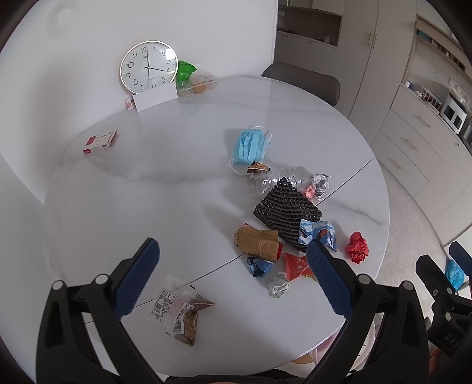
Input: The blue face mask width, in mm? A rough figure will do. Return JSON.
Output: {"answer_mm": 80}
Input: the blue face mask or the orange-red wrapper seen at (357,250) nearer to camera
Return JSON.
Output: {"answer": "orange-red wrapper"}
